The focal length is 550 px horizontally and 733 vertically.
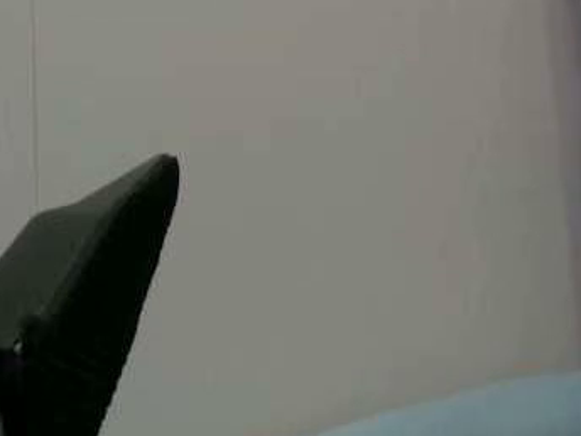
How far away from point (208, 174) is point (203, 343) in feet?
0.409

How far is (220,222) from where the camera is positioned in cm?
56.3

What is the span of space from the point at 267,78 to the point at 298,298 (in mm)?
180

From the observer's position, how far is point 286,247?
1.938 feet

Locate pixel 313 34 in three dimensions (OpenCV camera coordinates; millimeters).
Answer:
(27, -157, 621)

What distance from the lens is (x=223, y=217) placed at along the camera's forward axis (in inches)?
22.23

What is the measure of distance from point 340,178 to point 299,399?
0.187m

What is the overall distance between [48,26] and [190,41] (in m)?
0.128

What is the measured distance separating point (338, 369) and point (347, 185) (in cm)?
15.4

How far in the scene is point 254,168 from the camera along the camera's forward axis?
22.93 inches

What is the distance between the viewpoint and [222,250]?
56.1 centimetres

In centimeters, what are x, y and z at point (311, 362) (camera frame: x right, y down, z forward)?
(2.5, 11.5, 59.3)

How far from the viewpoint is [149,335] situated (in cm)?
53.5

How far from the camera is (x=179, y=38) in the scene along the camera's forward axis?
1.833 feet

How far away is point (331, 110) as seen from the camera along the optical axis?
624 mm

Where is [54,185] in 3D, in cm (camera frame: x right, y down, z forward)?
(-20.5, -2.3, 50.3)

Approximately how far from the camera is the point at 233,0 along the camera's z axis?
1.919 feet

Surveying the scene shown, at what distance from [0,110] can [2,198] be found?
0.186 feet
